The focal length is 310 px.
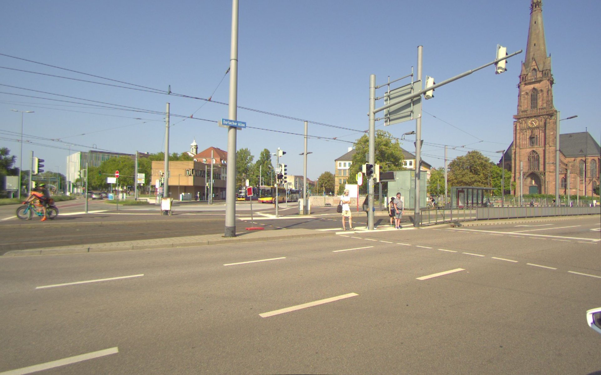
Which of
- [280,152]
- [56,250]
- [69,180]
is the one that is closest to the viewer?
[56,250]

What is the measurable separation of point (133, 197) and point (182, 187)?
23945 mm

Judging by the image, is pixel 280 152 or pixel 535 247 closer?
pixel 535 247

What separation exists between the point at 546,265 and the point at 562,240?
4991 millimetres

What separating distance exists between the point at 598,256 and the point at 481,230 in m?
5.95

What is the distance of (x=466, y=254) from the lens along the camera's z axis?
292 inches

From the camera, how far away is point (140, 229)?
42.1ft

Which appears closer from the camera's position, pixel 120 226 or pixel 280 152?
pixel 120 226

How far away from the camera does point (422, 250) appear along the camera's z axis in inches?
312

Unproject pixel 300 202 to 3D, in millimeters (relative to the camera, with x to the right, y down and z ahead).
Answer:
(-238, 1001, 25135)

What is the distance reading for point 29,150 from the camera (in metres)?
16.8

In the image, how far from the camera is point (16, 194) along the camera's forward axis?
4334cm

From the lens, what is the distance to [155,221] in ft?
53.3

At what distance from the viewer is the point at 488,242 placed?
929 cm

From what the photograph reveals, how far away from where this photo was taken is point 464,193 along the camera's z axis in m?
38.9

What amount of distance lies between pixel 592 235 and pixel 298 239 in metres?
11.1

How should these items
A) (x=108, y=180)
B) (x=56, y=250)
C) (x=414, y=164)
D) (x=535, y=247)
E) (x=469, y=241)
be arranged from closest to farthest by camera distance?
1. (x=56, y=250)
2. (x=535, y=247)
3. (x=469, y=241)
4. (x=414, y=164)
5. (x=108, y=180)

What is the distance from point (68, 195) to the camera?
202 ft

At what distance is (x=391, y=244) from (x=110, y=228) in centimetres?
1140

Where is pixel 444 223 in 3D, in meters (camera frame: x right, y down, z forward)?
(7.56, 1.75, 16.42)

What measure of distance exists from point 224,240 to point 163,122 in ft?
51.5

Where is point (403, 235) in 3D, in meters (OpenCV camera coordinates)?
(3.64, 1.58, 11.11)
